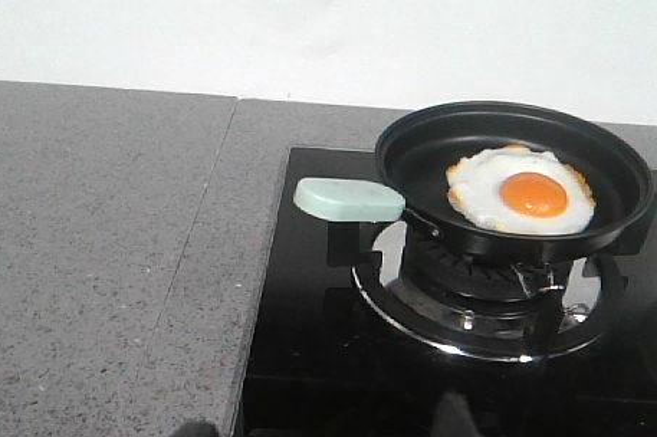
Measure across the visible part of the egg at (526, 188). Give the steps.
Actual span ≈ 8.7 cm
Edge pixels: (450, 185), (592, 192)
Span in the image = √((592 − 450)² + (192 − 185)²) = 142 px
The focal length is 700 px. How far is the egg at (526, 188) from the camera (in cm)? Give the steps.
Depth = focal length × actual span / span in the image = 700 × 8.7 / 142 = 42.9 cm
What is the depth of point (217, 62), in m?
0.678
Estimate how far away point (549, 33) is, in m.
0.641
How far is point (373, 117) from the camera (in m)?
0.677
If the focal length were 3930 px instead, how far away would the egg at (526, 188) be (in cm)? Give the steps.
Depth = focal length × actual span / span in the image = 3930 × 8.7 / 142 = 240.8 cm
